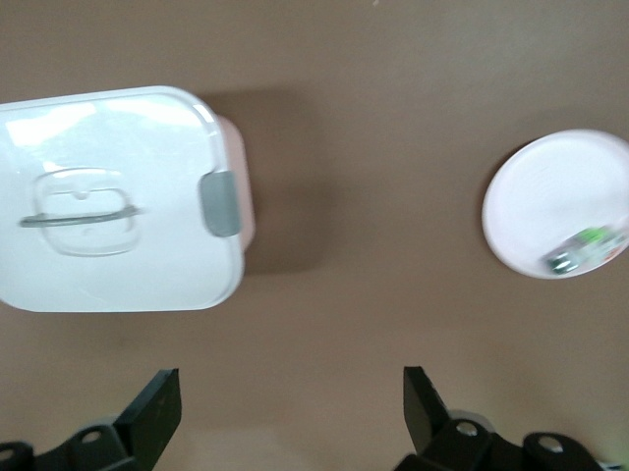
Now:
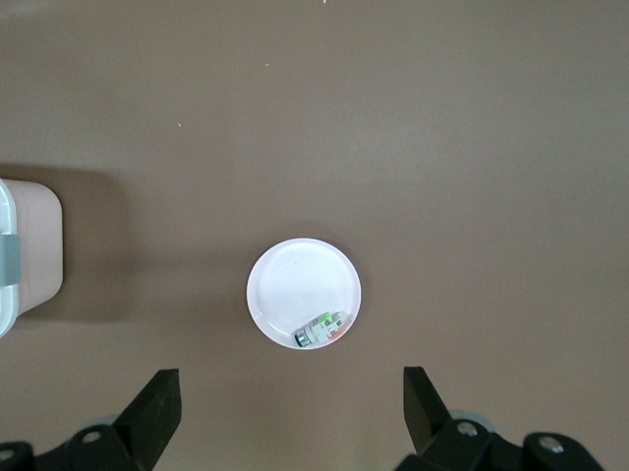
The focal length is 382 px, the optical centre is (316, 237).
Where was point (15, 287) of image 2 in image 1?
[239, 235]
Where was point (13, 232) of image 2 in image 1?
[228, 168]
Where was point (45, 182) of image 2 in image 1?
[218, 109]
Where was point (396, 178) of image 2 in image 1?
out of view
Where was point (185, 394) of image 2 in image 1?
[404, 340]
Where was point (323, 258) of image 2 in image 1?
[585, 157]
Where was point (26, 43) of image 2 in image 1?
out of view
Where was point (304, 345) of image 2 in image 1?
[565, 272]
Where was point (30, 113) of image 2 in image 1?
[188, 25]
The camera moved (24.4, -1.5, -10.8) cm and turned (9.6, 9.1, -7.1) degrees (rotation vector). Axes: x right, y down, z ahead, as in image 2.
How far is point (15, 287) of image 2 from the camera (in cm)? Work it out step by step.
Same point in image 1: (239, 235)
Lens distortion: small
Without the rotation = (239, 235) rotated by (-9.6, -9.1, 7.1) degrees = (169, 287)
Disparity in x = 169 − 15 = 154 px
Pixels from centre = 169 − 316 = -147 px
Depth = (focal length × move right − pixels from centre × move ahead) ÷ disparity = (382 × 24.4 − (-147) × (-10.8)) ÷ 154 = (9320.8 − 1587.6) ÷ 154 = 7733.2 ÷ 154 = 50.2 cm
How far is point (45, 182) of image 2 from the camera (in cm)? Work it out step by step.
Same point in image 1: (218, 109)
Lens distortion: small
Without the rotation = (218, 109) rotated by (-9.6, -9.1, 7.1) degrees = (169, 158)
Disparity in x = 169 − 45 = 124 px
Pixels from centre = 169 − 316 = -147 px
Depth = (focal length × move right − pixels from centre × move ahead) ÷ disparity = (382 × 24.4 − (-147) × (-10.8)) ÷ 124 = (9320.8 − 1587.6) ÷ 124 = 7733.2 ÷ 124 = 62.4 cm
